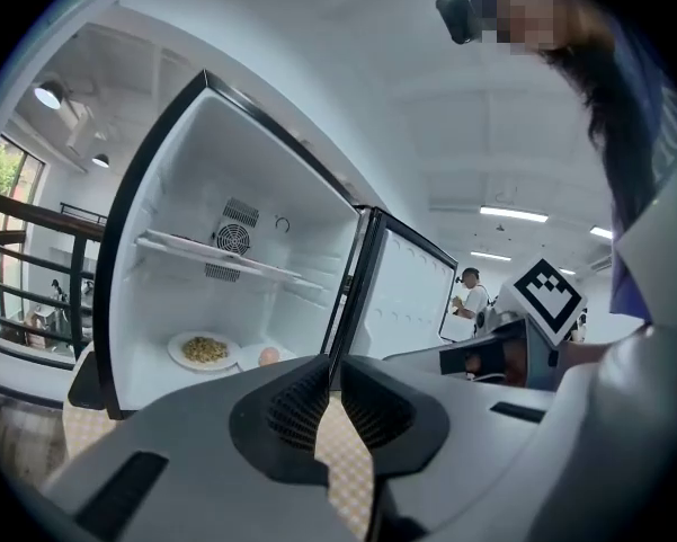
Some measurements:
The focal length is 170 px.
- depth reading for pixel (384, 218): 38.1cm
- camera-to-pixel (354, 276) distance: 37.6cm
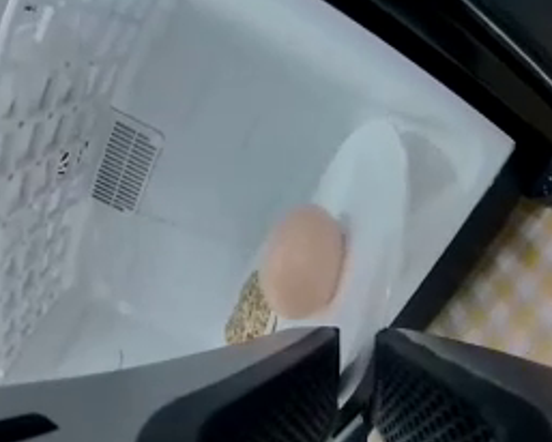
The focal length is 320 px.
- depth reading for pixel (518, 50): 5.3cm
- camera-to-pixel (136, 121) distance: 30.1cm
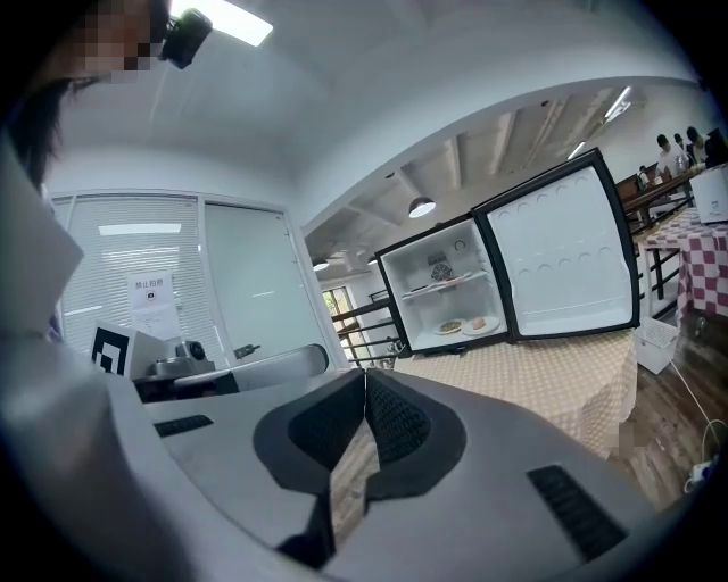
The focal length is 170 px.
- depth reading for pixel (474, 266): 69.1cm
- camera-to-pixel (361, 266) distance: 480.2cm
